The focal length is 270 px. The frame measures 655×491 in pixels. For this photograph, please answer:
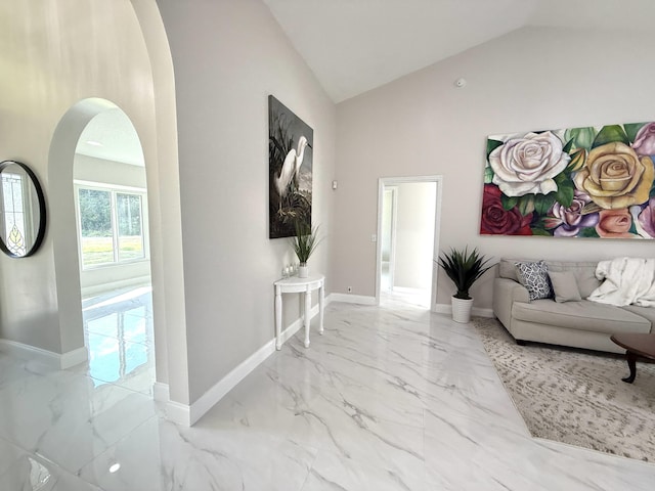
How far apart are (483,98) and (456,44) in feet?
2.42

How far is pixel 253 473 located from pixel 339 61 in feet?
12.6

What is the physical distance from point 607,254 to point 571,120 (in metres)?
1.66

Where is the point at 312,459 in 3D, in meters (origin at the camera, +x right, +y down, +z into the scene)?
(-0.08, 1.14, 1.42)

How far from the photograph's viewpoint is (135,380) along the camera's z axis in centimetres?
213

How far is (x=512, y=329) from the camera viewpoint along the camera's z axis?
9.36ft

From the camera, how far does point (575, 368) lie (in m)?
2.36

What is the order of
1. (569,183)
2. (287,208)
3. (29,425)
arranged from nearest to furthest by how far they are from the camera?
(29,425) < (287,208) < (569,183)

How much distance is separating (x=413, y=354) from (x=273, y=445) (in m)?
1.58

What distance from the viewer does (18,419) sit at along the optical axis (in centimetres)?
169

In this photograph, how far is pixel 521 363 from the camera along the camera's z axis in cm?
245

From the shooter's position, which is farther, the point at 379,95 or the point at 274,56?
the point at 379,95

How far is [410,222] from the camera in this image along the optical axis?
5.09 m

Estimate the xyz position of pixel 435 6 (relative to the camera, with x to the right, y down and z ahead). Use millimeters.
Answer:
(1047, -2317, 2584)

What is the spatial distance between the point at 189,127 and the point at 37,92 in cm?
164

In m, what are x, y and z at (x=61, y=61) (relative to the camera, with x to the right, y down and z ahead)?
(-1.93, -1.34, 1.94)

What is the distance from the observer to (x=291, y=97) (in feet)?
9.00

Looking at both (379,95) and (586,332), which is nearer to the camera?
(586,332)

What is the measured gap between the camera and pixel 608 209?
312 centimetres

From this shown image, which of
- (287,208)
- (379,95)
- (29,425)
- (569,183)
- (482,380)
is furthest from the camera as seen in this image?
(379,95)

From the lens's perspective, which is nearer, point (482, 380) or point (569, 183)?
point (482, 380)

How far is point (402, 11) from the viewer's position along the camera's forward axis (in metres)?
2.58

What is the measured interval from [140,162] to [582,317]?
726 cm
